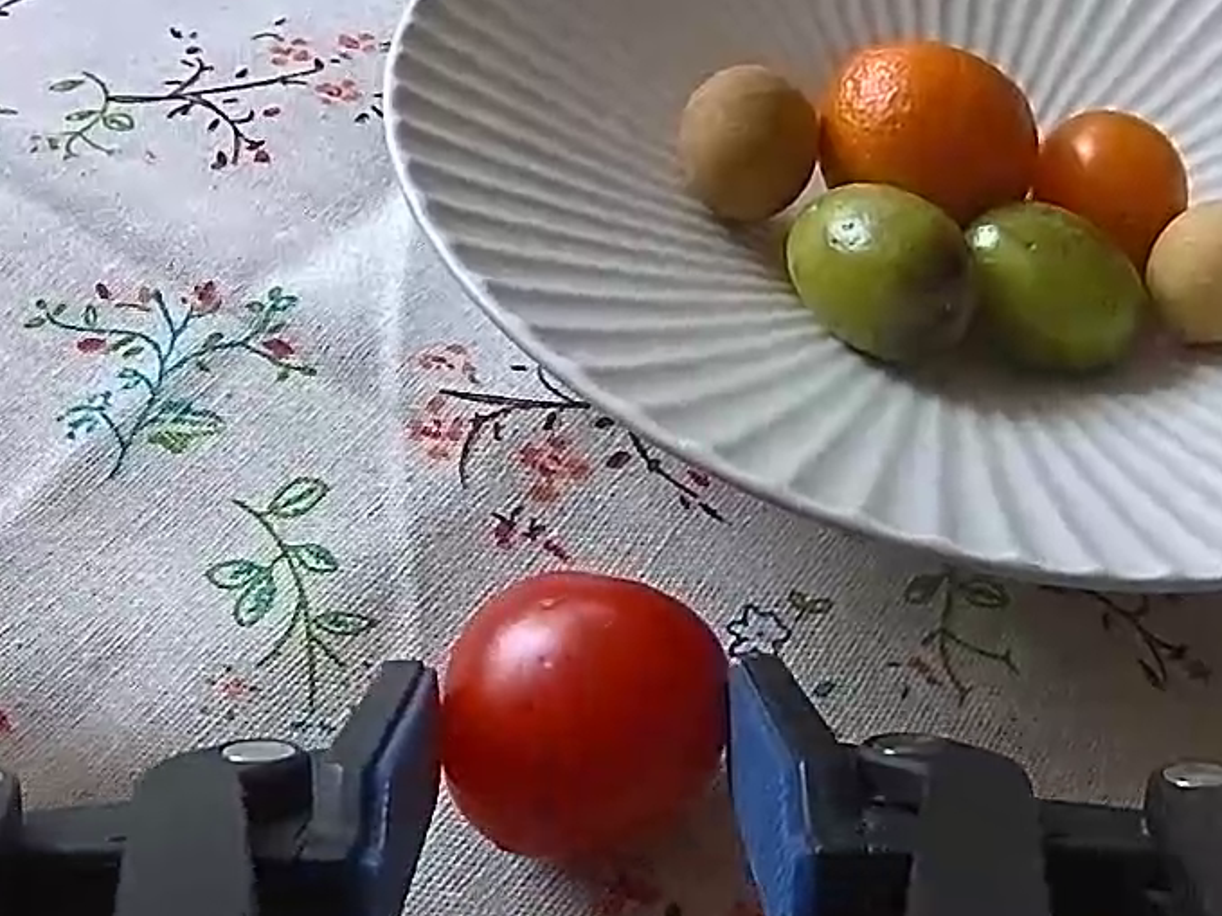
Query: Which way must the camera pan, right or left, for the green fruit located at (x=875, y=256) to leave the frame without ever passing the middle?
Result: Left.
Query: Which of the red tomato located at (x=585, y=695) or the green fruit located at (x=875, y=256) would come nearer the other if slid leftward in the camera's view?
Result: The green fruit.
